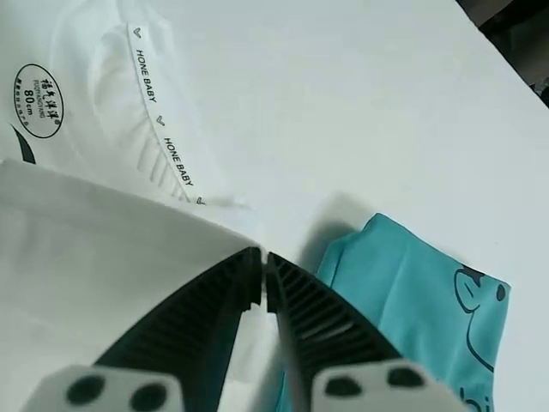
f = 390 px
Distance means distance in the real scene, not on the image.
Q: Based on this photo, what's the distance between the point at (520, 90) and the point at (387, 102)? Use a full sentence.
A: The Euclidean distance from the point at (520, 90) to the point at (387, 102) measures 17 cm.
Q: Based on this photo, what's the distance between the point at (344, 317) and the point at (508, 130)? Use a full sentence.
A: The Euclidean distance from the point at (344, 317) to the point at (508, 130) measures 33 cm.
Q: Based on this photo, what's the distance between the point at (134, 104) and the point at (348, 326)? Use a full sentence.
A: The Euclidean distance from the point at (134, 104) to the point at (348, 326) measures 17 cm.
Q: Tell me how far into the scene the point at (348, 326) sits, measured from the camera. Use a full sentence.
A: Looking through the camera, the point at (348, 326) is about 9 cm away.
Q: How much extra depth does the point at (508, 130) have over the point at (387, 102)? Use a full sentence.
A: The distance from the camera to the point at (508, 130) minus the distance to the point at (387, 102) comes out to 6 cm.
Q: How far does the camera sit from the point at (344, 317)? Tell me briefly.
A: The scene depth at the point at (344, 317) is 9 cm.
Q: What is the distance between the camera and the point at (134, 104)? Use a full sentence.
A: The point at (134, 104) has a depth from the camera of 20 cm.
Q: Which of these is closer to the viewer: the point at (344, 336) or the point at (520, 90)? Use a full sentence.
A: Of the point at (344, 336) and the point at (520, 90), the camera is closer to the point at (344, 336).
